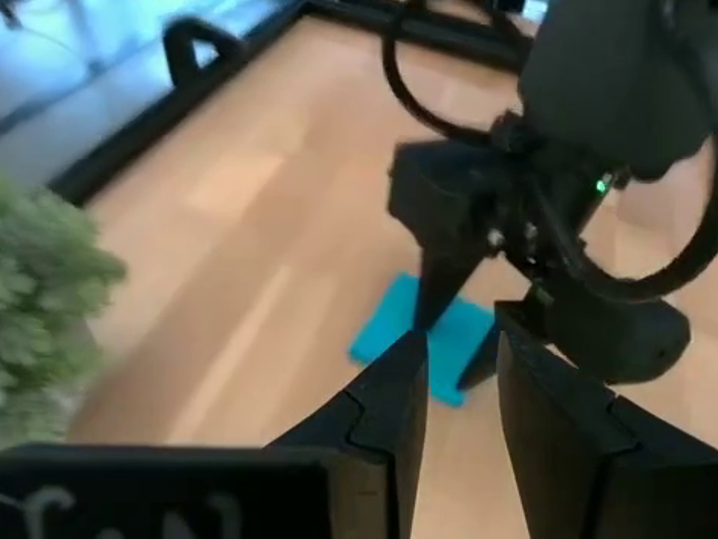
<question>distance from fingertips to the potted plant at x=17, y=276, in cm? Reply in plain English.</question>
<answer>16.9 cm.</answer>
